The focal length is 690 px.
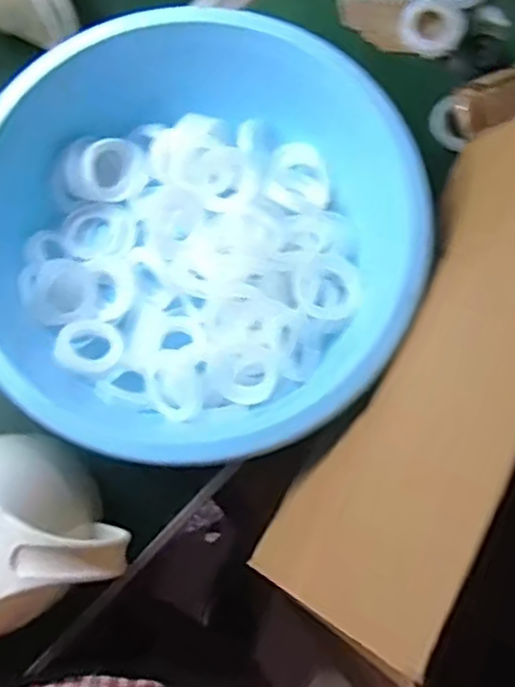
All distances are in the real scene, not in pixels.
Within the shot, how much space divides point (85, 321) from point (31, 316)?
4.9cm

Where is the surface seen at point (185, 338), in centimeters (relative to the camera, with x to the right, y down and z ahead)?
(-6.6, -0.8, 61.6)

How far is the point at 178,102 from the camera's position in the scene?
63.7 cm

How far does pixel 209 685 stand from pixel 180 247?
808 millimetres

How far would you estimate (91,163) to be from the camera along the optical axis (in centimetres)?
61.9

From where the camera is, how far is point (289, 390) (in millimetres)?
589

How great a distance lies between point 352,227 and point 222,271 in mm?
130

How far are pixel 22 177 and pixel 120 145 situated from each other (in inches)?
4.16

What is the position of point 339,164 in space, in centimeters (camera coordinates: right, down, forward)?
(7.6, -17.1, 64.1)

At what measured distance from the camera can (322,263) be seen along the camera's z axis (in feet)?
1.989

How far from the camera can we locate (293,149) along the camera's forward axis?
0.647 meters

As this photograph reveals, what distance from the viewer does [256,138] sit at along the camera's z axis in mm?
634

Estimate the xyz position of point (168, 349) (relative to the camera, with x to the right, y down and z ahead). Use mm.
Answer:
(-79, 2, 599)

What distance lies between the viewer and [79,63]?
55.4cm

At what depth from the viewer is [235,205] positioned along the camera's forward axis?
2.035 feet

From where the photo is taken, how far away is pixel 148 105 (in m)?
0.624

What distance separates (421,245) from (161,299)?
0.232 meters

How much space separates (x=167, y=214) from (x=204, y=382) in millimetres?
151
